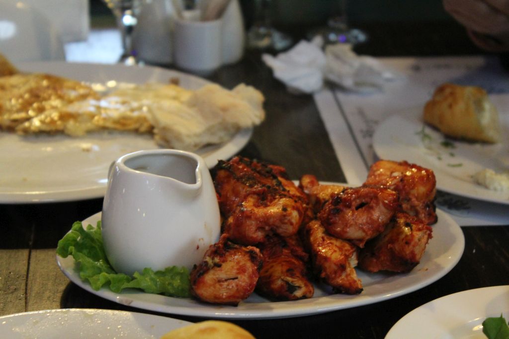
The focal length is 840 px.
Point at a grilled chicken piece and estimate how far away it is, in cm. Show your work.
Pixel: (257, 200)
Endpoints: (212, 170), (298, 227)
Span in the image = sqrt((298 - 212)^2 + (227 - 170)^2) = 103 px
True span ≈ 6.6 cm
Depth = focal length * true span / span in the image = 840 * 6.6 / 103 = 53.8 cm
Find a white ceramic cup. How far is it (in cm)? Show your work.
Pixel: (159, 210)
Endpoints: (127, 273), (188, 152)
Span in the image = sqrt((188 - 127)^2 + (273 - 152)^2) = 136 px
True span ≈ 8.2 cm
Depth = focal length * true span / span in the image = 840 * 8.2 / 136 = 50.6 cm
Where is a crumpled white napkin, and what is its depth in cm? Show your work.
Pixel: (327, 67)
Endpoints: (263, 61), (403, 76)
Span in the image = sqrt((403 - 263)^2 + (76 - 61)^2) = 141 px
True span ≈ 16.9 cm
Depth = focal length * true span / span in the image = 840 * 16.9 / 141 = 100.7 cm
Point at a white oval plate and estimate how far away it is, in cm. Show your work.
Pixel: (322, 299)
Endpoints: (71, 280), (457, 262)
Span in the image = sqrt((457 - 71)^2 + (280 - 262)^2) = 386 px
True span ≈ 23.3 cm
Depth = focal length * true span / span in the image = 840 * 23.3 / 386 = 50.7 cm
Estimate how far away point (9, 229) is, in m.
0.618
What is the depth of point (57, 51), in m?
1.014
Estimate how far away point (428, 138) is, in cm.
81.2
